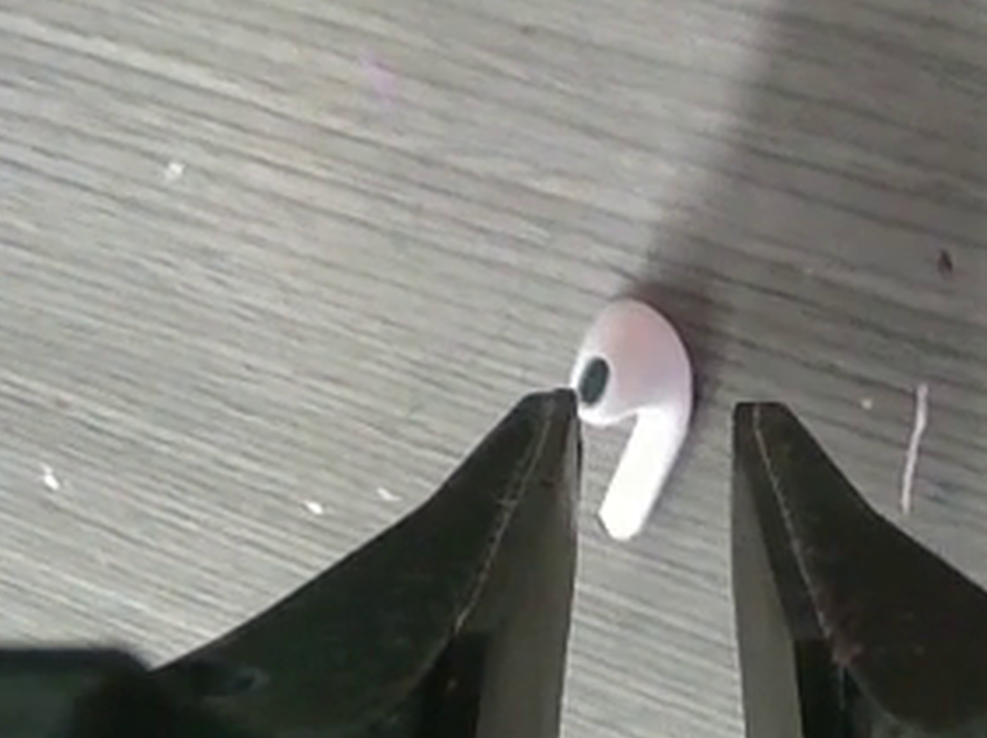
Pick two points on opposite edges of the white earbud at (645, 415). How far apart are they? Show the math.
True size ~ 1.2 cm
Edge pixels: (598, 426), (690, 406)
Size in the image = sqrt((690 - 598)**2 + (426 - 406)**2) = 94 px
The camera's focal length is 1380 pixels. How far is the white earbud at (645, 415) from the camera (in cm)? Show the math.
Distance = focal length * true size / size in the image = 1380 * 1.2 / 94 = 17.6 cm
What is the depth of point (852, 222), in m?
0.164
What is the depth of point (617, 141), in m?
0.170
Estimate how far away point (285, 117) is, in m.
0.181
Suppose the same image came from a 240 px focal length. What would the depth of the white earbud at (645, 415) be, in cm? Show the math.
Distance = focal length * true size / size in the image = 240 * 1.2 / 94 = 3.1 cm
